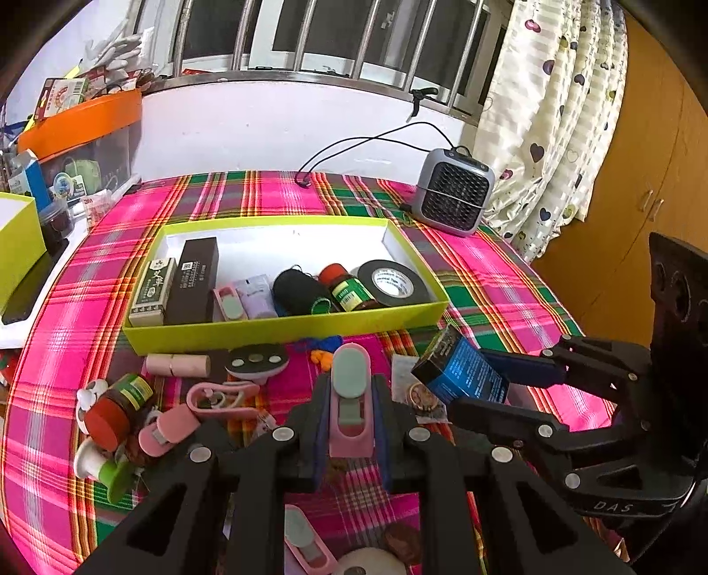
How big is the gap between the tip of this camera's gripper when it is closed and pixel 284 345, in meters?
0.093

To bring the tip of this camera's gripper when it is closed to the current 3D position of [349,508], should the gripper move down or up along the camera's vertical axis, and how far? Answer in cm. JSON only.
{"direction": "down", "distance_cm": 8.9}

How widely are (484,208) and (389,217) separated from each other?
161mm

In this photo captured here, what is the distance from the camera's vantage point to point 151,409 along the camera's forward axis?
136 millimetres

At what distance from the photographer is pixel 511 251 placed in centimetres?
45.5

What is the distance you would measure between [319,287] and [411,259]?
0.128 metres

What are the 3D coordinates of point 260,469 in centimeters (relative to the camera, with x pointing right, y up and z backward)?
(-2.5, -4.4, -6.2)

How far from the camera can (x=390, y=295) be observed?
0.250 meters

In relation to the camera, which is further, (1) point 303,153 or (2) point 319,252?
(1) point 303,153

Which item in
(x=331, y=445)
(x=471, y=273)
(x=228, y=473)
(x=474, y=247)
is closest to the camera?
(x=228, y=473)

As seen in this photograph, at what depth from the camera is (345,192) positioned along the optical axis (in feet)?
1.512

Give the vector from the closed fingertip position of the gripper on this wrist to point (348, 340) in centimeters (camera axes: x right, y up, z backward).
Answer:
(-0.2, 0.9, -9.9)

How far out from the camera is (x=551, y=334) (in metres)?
0.300

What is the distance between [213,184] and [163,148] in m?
0.242

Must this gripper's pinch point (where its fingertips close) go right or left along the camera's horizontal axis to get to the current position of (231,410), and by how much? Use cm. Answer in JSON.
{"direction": "left", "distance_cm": 7.4}

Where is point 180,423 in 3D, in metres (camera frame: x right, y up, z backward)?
(-0.098, -0.065, -0.124)

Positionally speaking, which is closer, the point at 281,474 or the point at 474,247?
the point at 281,474

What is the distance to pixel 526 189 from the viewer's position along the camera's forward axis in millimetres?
647

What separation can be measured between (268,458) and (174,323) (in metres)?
0.154

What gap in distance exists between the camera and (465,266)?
358mm

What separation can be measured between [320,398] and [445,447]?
0.165 feet

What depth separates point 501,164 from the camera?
57.5 centimetres

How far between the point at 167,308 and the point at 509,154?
0.801 m

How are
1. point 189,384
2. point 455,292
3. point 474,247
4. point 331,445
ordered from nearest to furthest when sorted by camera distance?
point 331,445
point 189,384
point 455,292
point 474,247

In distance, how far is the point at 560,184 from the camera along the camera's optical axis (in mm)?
672

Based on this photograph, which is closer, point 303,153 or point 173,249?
point 173,249

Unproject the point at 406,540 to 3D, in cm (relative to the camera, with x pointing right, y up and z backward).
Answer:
(3.3, -13.8, -11.6)
